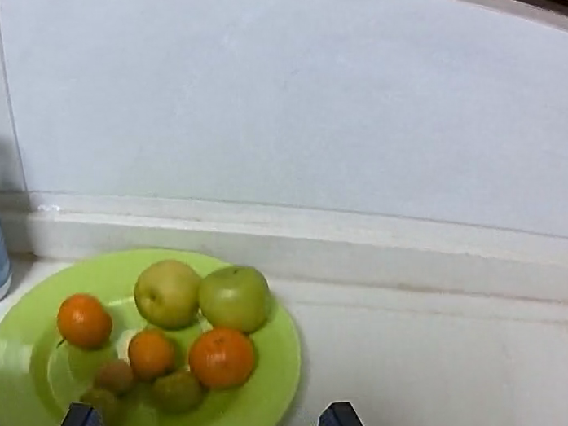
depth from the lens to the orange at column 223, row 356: 31.7 cm
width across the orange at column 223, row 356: 4.3 cm
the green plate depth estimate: 33.7 cm
